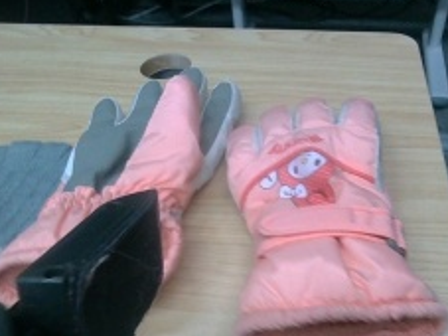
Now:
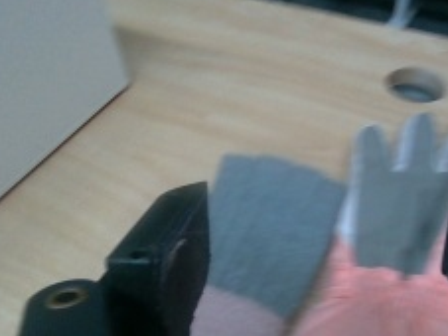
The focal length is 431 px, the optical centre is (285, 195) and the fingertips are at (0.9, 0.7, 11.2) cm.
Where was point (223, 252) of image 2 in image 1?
out of view
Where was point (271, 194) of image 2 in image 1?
[18, 168]
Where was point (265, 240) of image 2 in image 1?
[6, 201]
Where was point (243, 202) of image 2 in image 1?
out of view
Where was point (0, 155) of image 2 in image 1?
out of view
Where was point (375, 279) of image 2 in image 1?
[74, 196]
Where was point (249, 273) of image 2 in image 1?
out of view
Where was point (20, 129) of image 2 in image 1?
out of view
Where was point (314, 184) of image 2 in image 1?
[60, 152]
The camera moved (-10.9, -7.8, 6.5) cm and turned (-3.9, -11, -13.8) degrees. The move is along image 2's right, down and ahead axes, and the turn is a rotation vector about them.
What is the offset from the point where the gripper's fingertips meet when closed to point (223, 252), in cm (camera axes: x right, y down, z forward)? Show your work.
Same point in image 1: out of view, so can't triangulate
Depth by eye ≈ 23.8 cm
Right of the camera = (x - centre x) · depth / focal length = (223 - 285) · 23.8 / 431 = -3.4 cm
Down from the camera = (y - centre y) · depth / focal length = (252 - 195) · 23.8 / 431 = 3.1 cm
Offset = (right, down, depth) - fingertips = (-3.4, 3.1, 23.8) - (0.9, 0.7, 11.2) = (-4.3, 2.4, 12.6) cm
Would the fingertips close on that exact spot? no
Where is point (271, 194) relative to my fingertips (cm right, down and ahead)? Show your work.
Same point in image 1: (18, 168)
Lens distortion: small
Without the rotation = (18, 168) rotated by (3.9, 11, 13.8) degrees = (135, 94)
Disparity in x = 135 - 271 = -136 px
Pixels from centre = 135 - 285 = -150 px
Depth = (focal length · move right - pixels from centre · move ahead) / disparity = (431 · (-10.9) - (-150) · 6.5) / (-136) = (-4697.9 - (-975)) / (-136) = -3722.9 / (-136) = 27.4 cm
Right of the camera = (x - centre x) · depth / focal length = (271 - 285) · 27.4 / 431 = -0.9 cm
Down from the camera = (y - centre y) · depth / focal length = (194 - 195) · 27.4 / 431 = -0.1 cm
Offset = (right, down, depth) - fingertips = (-0.9, -0.1, 27.4) - (0.9, 0.7, 11.2) = (-1.8, -0.8, 16.2) cm
Would the fingertips close on that exact spot? no
